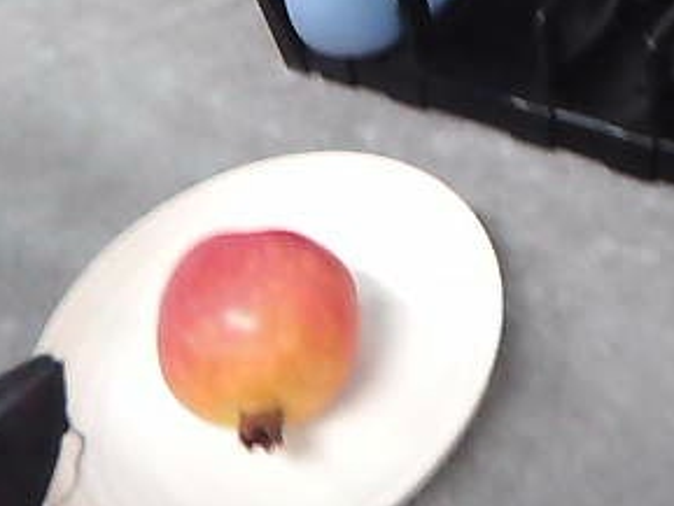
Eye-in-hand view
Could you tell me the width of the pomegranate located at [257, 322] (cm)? Just about 7.7 cm.
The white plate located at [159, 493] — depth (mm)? 404 mm.
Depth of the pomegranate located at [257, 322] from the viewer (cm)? 37.9 cm or so.
